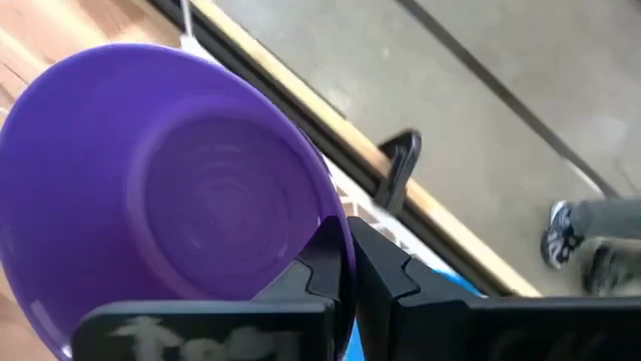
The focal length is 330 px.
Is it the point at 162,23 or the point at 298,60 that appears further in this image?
the point at 298,60

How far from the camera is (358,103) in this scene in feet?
4.171

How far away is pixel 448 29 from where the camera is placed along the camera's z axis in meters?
1.462

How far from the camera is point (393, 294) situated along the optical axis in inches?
2.43

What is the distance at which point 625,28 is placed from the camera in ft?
5.782

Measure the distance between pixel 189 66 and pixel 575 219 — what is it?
1.725 m

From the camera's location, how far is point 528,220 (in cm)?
136.7

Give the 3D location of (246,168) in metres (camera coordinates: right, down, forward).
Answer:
(-0.030, -0.004, 0.136)

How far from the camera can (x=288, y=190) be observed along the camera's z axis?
0.134 m

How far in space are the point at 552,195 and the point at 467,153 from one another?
0.456 m

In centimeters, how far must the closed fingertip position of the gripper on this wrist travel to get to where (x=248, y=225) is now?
5.2

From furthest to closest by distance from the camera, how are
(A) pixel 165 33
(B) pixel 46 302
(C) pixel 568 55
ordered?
(C) pixel 568 55 → (A) pixel 165 33 → (B) pixel 46 302

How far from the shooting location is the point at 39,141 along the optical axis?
112mm

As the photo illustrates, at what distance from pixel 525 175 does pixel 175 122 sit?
1.596m

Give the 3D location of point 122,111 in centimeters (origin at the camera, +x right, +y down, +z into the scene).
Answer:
(-7.4, -2.5, 12.2)

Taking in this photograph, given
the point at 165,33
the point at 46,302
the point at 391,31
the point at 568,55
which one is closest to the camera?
the point at 46,302

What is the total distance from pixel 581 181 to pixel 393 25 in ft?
3.671

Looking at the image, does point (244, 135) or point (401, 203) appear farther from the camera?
point (401, 203)

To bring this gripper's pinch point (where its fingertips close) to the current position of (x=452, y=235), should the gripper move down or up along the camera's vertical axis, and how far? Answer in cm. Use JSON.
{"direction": "down", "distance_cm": 3.2}

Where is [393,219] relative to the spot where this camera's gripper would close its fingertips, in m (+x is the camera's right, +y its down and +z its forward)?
(0.055, 0.016, 0.179)

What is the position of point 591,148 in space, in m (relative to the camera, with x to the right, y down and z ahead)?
(1.304, -0.147, 1.545)

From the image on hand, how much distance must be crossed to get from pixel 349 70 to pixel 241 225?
1243mm

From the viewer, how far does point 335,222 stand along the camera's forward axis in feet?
0.322

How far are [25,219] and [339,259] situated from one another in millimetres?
116

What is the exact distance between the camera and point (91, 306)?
0.410 feet

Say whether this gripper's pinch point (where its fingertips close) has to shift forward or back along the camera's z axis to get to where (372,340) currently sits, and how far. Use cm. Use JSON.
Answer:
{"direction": "back", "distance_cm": 3.2}

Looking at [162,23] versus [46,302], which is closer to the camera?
[46,302]
